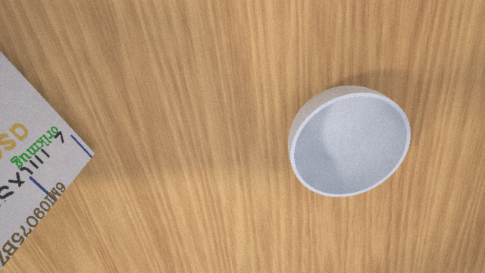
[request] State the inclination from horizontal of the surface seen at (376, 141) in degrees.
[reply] 61 degrees
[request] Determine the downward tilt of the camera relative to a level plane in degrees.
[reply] 61 degrees
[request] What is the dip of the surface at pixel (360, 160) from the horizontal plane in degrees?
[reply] 63 degrees
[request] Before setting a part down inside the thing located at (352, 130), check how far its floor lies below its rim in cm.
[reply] 3 cm
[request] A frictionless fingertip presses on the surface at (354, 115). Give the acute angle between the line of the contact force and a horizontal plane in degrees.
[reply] 90 degrees
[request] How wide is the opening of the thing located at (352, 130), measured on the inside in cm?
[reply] 8 cm
